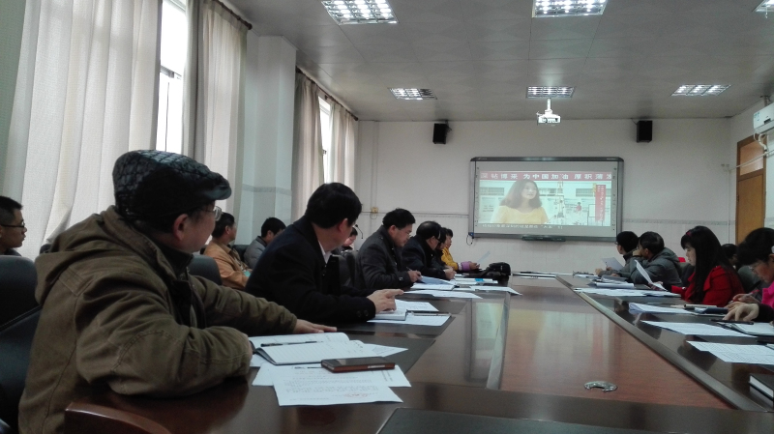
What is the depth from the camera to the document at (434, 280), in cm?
352.2
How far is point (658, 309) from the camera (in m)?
2.26
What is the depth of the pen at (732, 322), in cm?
190.5
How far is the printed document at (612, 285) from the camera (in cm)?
380.1
